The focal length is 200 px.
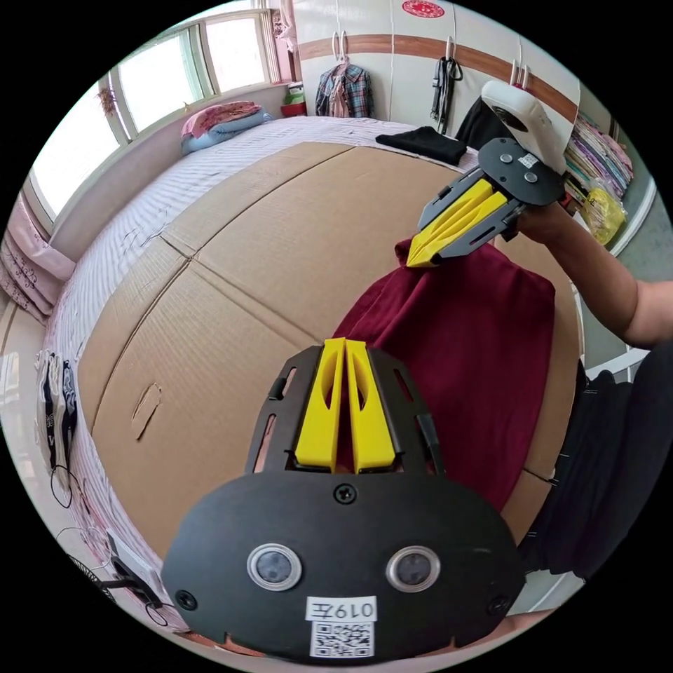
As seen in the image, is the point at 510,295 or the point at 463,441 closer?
the point at 463,441

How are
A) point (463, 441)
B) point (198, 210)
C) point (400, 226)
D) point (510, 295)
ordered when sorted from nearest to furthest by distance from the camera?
point (463, 441), point (510, 295), point (400, 226), point (198, 210)

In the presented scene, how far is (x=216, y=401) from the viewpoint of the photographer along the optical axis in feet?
1.11

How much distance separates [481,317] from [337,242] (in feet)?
1.25

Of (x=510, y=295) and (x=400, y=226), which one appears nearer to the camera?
(x=510, y=295)

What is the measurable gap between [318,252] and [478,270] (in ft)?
1.28

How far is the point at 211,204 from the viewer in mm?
621

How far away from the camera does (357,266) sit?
1.415ft

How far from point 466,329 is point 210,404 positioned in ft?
1.74

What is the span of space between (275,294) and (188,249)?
0.45m

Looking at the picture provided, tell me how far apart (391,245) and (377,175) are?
1.477 ft

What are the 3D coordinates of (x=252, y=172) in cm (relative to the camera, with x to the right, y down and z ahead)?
(-44.4, -84.5, 70.9)

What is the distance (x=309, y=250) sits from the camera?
459 mm

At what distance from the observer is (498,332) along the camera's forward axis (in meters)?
0.34

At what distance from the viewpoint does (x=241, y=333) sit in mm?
388

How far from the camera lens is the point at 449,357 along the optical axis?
32.4 centimetres

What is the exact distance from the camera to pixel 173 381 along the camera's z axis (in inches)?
14.02

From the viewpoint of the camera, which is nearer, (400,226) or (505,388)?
(505,388)

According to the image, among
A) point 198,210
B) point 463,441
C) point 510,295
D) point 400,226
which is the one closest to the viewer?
point 463,441

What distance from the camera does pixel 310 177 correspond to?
24.72 inches

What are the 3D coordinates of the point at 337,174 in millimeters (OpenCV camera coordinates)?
(-14, -670, 626)

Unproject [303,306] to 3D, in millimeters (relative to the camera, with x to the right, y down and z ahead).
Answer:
(-77, -74, 401)

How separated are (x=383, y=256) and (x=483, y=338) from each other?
0.29 m
